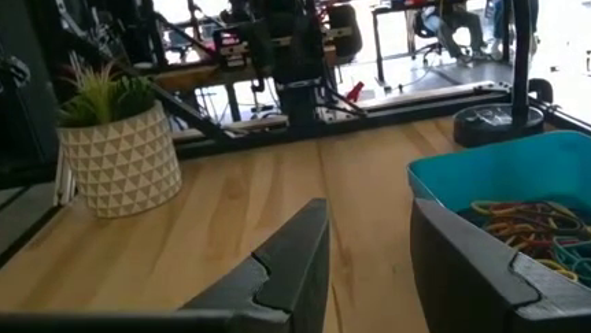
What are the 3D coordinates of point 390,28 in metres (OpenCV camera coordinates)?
(0.997, -1.454, 4.567)

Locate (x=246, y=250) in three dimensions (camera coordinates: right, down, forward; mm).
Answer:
(-49, 85, 468)

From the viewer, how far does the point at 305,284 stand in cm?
6.8

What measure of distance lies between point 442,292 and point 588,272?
279 millimetres

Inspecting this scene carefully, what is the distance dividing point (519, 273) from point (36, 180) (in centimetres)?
86.4

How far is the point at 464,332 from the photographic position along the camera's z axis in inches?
2.95

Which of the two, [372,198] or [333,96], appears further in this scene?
[333,96]

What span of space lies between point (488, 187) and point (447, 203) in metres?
0.047

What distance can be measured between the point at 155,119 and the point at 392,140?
13.64 inches

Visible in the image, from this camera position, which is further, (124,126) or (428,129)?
(428,129)

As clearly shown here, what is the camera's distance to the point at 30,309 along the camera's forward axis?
1.445 feet

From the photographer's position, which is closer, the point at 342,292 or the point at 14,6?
the point at 342,292

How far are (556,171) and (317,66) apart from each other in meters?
0.312

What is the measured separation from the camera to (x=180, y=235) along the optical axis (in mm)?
528

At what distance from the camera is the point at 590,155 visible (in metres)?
0.413

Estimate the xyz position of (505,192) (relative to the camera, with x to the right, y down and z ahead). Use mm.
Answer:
(219, 27, 451)

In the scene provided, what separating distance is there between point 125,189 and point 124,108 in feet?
0.334

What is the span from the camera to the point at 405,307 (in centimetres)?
34.6

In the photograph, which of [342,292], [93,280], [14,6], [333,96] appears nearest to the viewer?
[342,292]

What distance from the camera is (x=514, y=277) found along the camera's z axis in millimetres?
66

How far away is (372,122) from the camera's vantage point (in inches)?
30.14

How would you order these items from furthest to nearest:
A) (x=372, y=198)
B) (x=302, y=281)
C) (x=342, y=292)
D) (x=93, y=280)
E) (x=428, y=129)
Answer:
(x=428, y=129) > (x=372, y=198) > (x=93, y=280) > (x=342, y=292) > (x=302, y=281)

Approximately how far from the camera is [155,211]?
1.958 ft
